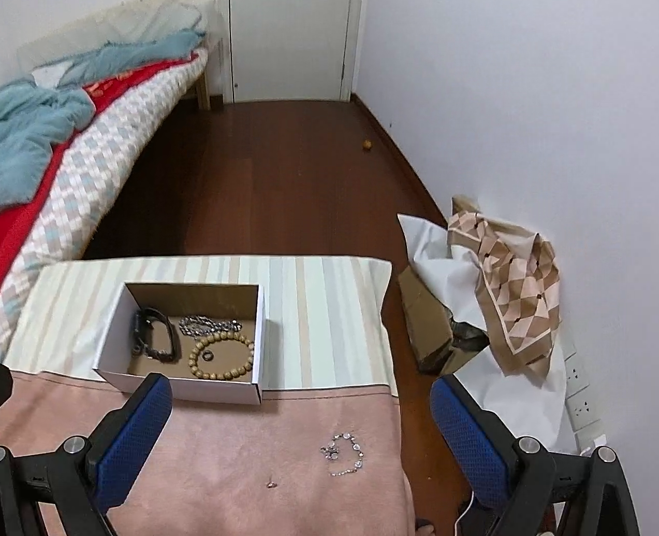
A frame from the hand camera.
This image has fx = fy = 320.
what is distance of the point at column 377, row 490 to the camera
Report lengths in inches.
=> 10.7 in
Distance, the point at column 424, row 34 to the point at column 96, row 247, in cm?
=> 158.0 cm
